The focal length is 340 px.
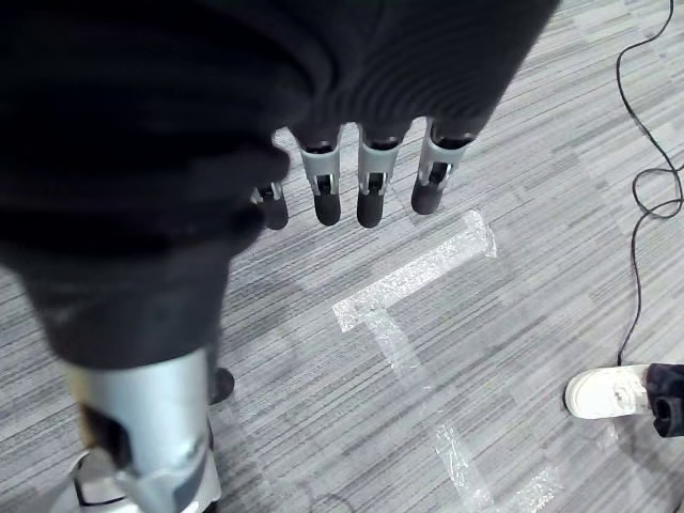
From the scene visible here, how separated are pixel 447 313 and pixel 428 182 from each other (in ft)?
1.739

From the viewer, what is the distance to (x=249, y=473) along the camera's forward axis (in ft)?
1.701

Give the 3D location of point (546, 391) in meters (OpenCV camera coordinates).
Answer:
(0.428, 0.227, 0.653)

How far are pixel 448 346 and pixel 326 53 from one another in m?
0.637

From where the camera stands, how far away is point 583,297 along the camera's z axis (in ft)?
2.350

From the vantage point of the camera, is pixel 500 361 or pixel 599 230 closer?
pixel 500 361

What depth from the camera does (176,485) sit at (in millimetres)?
85

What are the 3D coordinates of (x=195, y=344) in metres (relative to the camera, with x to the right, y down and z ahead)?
(-0.027, 0.015, 0.069)

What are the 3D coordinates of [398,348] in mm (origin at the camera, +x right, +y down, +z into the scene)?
(131, 135, 603)

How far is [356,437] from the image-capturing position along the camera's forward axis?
56.2 cm

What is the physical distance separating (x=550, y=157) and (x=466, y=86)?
88.1 centimetres

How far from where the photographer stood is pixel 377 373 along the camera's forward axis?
587 mm

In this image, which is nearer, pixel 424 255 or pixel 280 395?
pixel 280 395

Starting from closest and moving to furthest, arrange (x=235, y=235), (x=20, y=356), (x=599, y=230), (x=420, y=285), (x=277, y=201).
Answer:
(x=235, y=235)
(x=277, y=201)
(x=20, y=356)
(x=420, y=285)
(x=599, y=230)

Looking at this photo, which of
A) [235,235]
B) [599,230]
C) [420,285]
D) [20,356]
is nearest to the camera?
[235,235]

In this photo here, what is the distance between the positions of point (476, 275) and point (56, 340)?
0.694 meters

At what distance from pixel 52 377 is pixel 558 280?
908mm

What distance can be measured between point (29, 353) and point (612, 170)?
1.211 m

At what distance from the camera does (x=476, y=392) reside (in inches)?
24.44

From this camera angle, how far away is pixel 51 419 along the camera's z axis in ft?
1.535

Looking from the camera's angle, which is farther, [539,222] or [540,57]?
[540,57]

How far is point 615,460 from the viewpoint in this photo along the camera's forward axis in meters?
0.677

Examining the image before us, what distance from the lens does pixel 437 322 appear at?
0.629m
